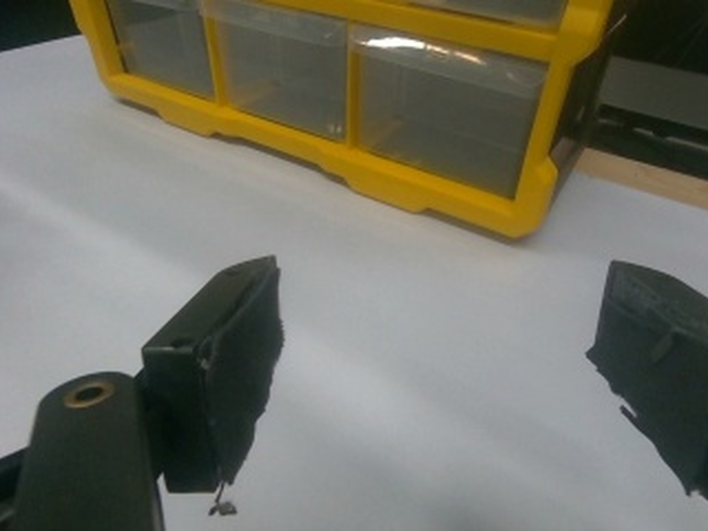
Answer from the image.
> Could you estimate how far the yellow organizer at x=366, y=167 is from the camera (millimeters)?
approximately 317 mm
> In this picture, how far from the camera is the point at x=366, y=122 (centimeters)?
approximately 31.5 cm
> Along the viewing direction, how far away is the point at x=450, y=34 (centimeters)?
approximately 24.5 cm
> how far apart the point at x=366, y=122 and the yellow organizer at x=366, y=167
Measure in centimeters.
approximately 2.9 cm
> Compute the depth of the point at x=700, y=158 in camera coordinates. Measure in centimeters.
approximately 160.8 cm
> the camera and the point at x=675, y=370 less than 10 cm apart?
yep
